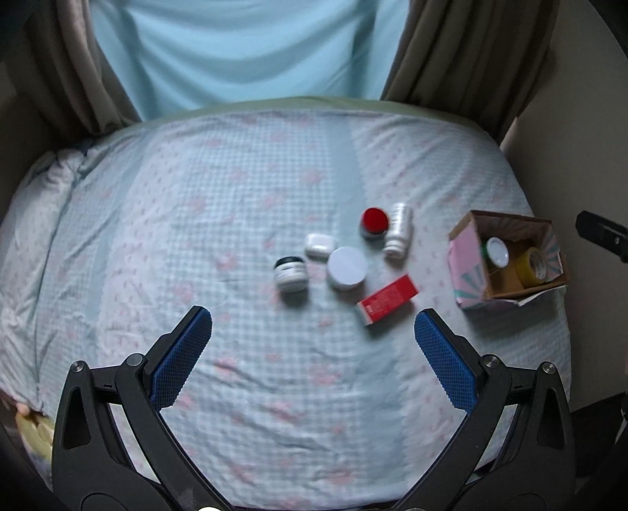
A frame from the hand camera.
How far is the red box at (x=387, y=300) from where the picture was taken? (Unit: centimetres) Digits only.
37.8
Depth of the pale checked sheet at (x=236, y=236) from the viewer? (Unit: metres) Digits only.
0.457
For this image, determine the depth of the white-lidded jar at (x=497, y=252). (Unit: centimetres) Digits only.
39.9
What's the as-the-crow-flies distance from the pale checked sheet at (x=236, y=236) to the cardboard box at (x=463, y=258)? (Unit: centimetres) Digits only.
44.7
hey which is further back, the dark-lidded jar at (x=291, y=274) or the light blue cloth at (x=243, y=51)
light blue cloth
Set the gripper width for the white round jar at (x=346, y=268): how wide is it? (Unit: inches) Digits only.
2.7
